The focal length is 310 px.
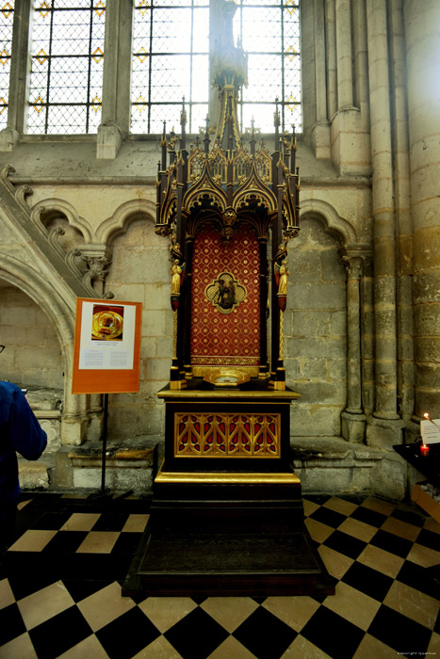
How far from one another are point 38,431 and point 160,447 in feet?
6.20

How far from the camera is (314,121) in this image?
4098mm

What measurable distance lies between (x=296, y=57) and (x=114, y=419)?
5.45 metres

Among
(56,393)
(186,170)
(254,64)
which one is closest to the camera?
(186,170)

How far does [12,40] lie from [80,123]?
1.39m

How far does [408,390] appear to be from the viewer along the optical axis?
126 inches

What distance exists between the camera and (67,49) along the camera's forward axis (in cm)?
444

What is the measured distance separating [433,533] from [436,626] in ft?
3.24

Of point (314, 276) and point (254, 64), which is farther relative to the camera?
point (254, 64)

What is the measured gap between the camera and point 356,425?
132 inches

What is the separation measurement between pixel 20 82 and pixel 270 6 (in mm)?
3662

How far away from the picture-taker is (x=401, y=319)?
3238 mm

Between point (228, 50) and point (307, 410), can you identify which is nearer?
point (228, 50)

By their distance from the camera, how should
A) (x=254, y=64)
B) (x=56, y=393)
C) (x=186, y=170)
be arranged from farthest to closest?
(x=254, y=64) > (x=56, y=393) > (x=186, y=170)

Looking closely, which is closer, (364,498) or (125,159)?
(364,498)

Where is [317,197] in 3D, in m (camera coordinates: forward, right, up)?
(3.55, 1.12, 1.51)

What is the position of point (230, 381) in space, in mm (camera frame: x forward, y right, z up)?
(2637, 88, -445)

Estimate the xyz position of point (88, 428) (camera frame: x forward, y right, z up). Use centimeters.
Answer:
(339, -144, -109)

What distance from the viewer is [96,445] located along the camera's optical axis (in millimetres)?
3211

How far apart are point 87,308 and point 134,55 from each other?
4029 millimetres

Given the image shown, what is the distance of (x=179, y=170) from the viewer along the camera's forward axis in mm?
2582

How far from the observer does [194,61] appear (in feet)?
14.3

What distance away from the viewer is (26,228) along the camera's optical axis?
10.8ft
